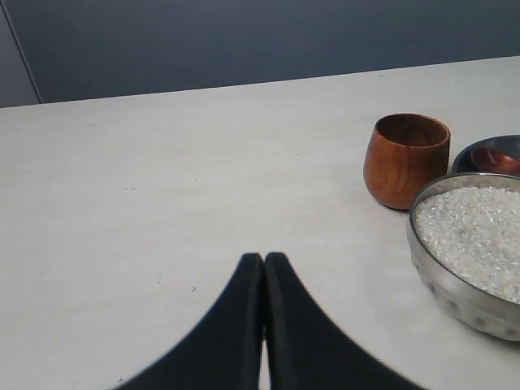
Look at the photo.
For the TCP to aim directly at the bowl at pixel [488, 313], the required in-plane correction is 0.136 m right and 0.089 m down.
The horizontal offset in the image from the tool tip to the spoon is 0.248 m right.
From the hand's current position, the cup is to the right.
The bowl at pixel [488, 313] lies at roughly 0.242 m from the camera.
